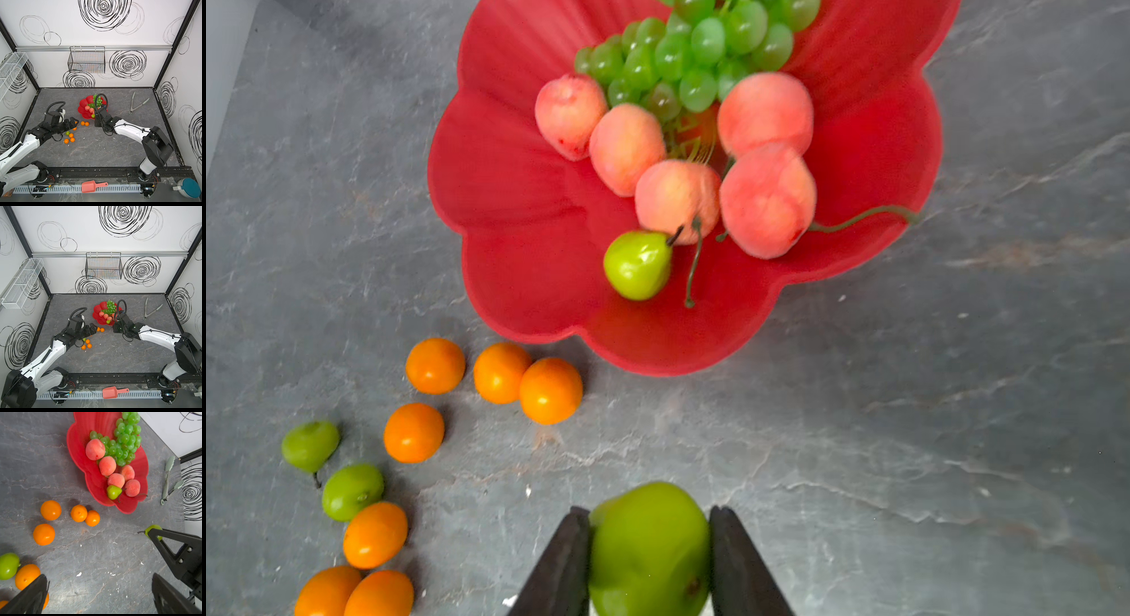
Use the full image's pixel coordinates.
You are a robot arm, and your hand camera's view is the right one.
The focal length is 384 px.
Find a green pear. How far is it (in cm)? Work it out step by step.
Location: (648, 568)
Edge pixels: (589, 566), (709, 569)
Apparent size = √((709 - 589)² + (569 - 566)²) = 120 px
Real size ≈ 2.6 cm
Depth = focal length · real size / apparent size = 384 · 2.6 / 120 = 8.3 cm
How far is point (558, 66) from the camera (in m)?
0.25
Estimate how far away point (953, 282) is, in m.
0.17
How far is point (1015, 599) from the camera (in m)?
0.14
